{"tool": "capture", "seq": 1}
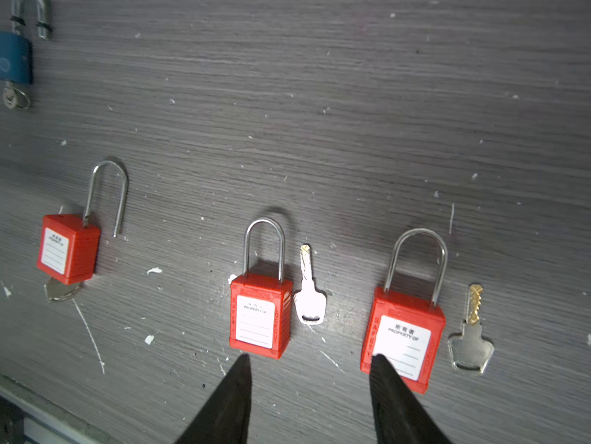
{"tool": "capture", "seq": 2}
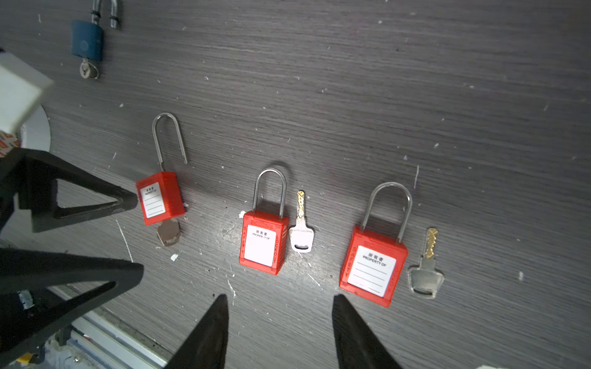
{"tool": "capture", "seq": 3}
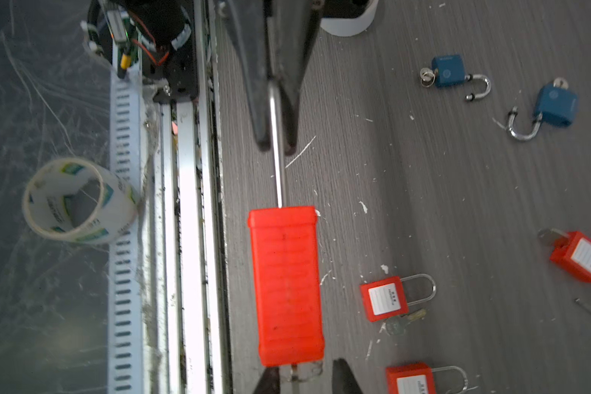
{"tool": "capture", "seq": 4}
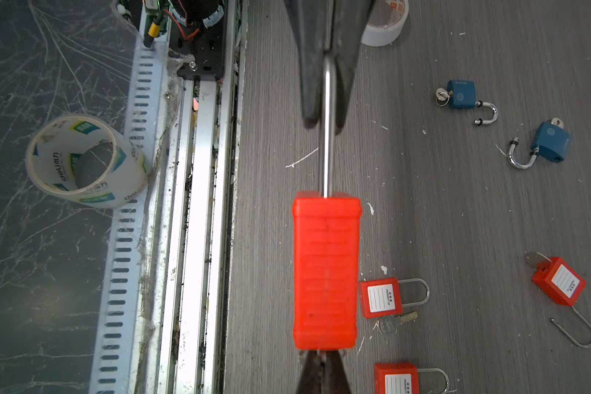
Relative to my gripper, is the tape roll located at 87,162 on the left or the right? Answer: left
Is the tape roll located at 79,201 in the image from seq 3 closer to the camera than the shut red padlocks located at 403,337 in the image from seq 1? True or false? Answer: false
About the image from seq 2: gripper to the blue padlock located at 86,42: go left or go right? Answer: left
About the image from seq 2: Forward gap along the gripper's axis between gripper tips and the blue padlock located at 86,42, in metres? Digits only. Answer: 0.216
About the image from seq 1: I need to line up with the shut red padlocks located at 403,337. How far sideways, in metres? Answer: right 0.052
